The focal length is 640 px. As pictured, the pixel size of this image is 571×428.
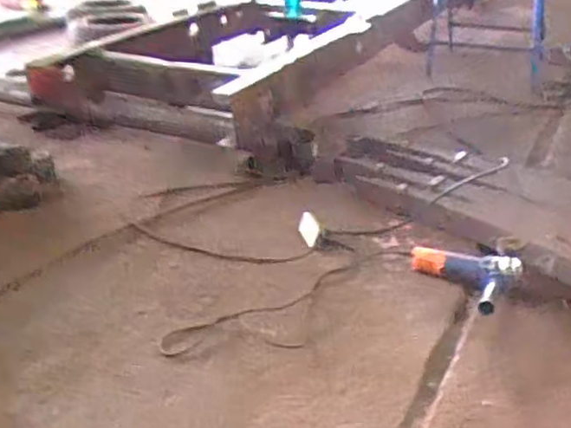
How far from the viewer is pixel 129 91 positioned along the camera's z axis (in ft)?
7.468

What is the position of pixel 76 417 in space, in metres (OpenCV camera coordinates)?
(-0.375, 0.366, 1.164)

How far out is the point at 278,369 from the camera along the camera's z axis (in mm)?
1232

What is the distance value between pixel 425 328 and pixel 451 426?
0.271 meters

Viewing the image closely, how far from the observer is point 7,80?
246.2cm

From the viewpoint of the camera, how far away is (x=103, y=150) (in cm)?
223.4

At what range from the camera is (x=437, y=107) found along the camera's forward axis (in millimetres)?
2749

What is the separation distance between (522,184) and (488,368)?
0.681m

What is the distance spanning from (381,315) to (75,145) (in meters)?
1.334

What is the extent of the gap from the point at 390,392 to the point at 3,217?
1.210m

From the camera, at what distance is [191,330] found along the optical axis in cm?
137.0

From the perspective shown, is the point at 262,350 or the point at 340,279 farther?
the point at 340,279

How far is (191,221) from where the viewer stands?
5.810ft

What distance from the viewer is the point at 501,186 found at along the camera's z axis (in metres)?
1.729

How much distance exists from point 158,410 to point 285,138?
1.040 m

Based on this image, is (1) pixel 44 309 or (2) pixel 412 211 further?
(2) pixel 412 211

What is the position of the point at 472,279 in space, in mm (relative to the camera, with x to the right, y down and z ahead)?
(433, 151, 1453)

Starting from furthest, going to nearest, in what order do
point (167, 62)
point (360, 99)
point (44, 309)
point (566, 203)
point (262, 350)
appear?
point (360, 99), point (167, 62), point (566, 203), point (44, 309), point (262, 350)

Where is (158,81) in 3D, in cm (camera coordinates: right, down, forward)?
(-43.7, -45.7, 222.4)

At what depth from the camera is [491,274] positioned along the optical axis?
1.428 m

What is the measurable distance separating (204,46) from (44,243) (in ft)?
4.210

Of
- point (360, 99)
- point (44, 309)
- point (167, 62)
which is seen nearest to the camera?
point (44, 309)

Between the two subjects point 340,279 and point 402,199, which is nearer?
point 340,279
